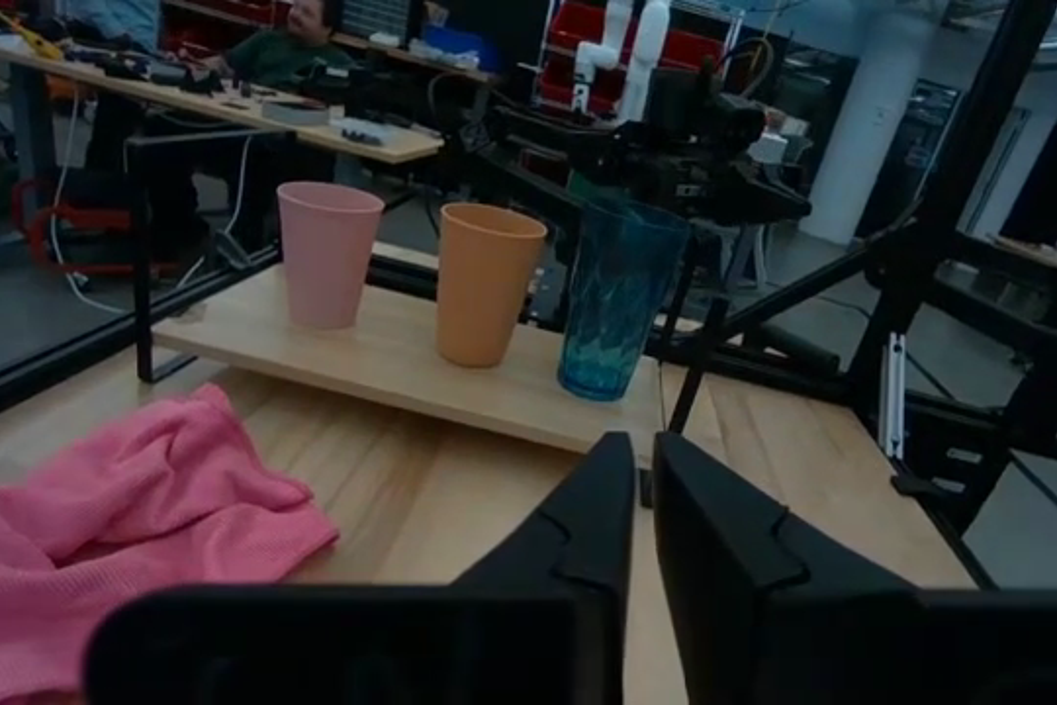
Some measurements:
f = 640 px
How wide is the pink cup seen at (327, 212), so I know how far to open the claw (centimeters)?
6.6

is the orange-brown cup seen at (488, 235) thinner than 4.9 centimetres across
(yes/no)
No

Estimate how far from the lens the orange-brown cup seen at (488, 235) is. Give it in centimeters.
47.5

real length of the orange-brown cup seen at (488, 235) (centimeters)?
13.5

Quick question, how long is the pink cup seen at (327, 212) (centimeters)?
12.6

what is distance of the pink cup seen at (327, 212) to the camera
Give it in centimeters.
48.7

